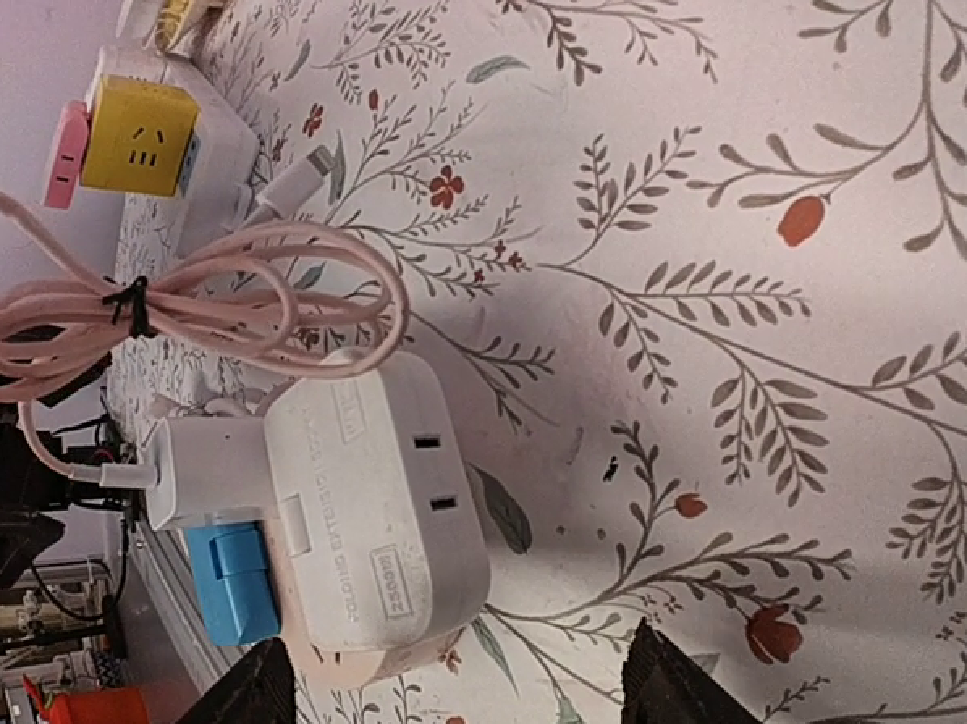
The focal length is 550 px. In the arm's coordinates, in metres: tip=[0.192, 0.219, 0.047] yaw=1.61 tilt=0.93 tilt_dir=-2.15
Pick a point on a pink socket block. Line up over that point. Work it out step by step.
Pink socket block: pixel (73, 125)
Where the gripper would land: (586, 608)
Gap right in the image ≈ -0.223 m
Gap up in the image ≈ 0.202 m
Image right, in the arm's axes = (cos(yaw), sin(yaw)) = (cos(1.61), sin(1.61)) = (-0.039, 0.999)
Image up, in the arm's axes = (-sin(yaw), cos(yaw)) = (-0.999, -0.039)
Move = gap right × image right + gap up × image up = -0.223 × (-0.039, 0.999) + 0.202 × (-0.999, -0.039) = (-0.193, -0.231) m
New position = tip + move = (0.192, 0.219) + (-0.193, -0.231) = (-0.001, -0.012) m
Distance to move = √((-0.193)² + (-0.231)²) = 0.301 m
Lined up already (within 0.02 m)? 0.301 ≥ 0.02, so no
